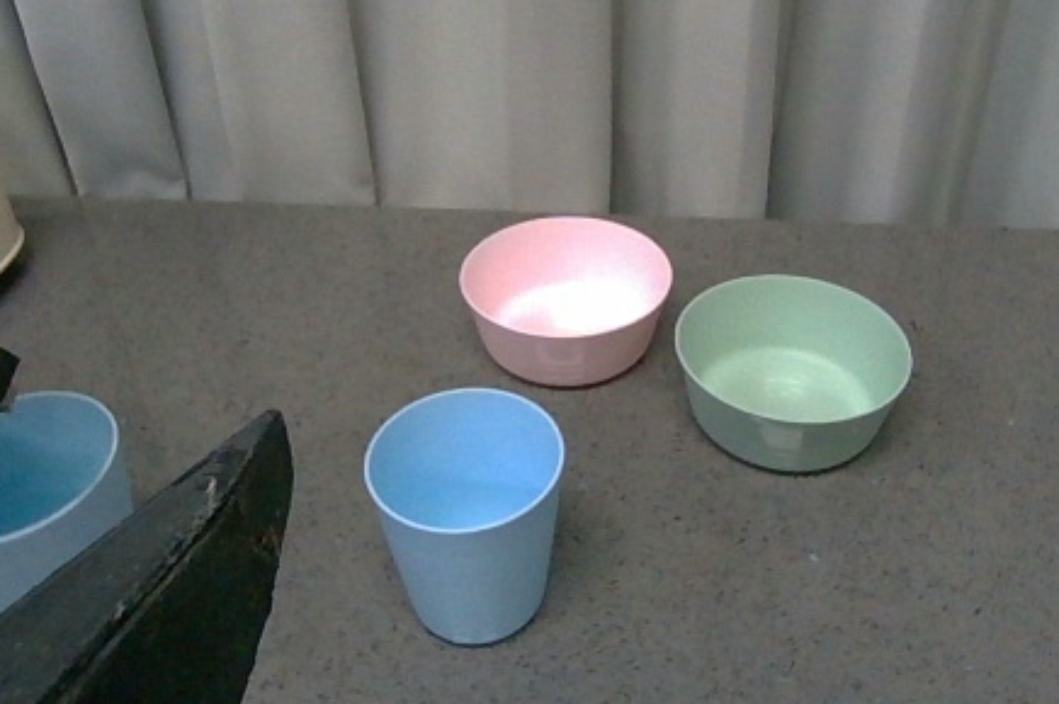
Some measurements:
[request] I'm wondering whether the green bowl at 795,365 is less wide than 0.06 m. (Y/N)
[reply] N
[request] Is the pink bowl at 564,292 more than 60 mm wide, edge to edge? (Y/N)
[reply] Y
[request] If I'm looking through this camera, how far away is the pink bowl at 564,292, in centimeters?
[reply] Looks like 60.7 cm.
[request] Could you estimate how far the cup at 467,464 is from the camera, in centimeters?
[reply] 41.8 cm.
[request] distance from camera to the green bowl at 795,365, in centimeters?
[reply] Roughly 54.5 cm from the viewpoint.
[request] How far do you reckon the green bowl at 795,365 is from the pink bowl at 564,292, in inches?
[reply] Just about 5.9 in.
